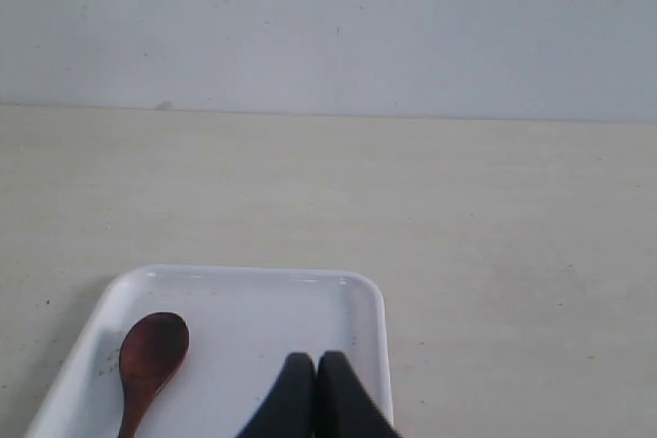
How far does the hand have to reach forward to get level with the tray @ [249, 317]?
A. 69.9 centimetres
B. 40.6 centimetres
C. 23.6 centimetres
C
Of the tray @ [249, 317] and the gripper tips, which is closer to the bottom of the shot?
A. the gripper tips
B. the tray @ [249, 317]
A
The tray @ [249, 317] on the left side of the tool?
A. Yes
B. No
A
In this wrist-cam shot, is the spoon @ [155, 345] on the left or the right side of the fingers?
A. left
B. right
A
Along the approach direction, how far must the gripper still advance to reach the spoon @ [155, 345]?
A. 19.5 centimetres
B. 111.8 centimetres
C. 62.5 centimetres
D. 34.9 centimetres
A
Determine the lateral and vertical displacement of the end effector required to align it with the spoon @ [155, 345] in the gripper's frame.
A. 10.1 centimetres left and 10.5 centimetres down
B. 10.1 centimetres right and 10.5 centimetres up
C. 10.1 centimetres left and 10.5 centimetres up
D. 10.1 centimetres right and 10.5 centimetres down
A
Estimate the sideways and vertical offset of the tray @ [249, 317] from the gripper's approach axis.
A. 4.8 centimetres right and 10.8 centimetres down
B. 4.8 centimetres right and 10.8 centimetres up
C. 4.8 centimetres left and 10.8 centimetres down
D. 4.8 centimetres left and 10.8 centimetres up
C
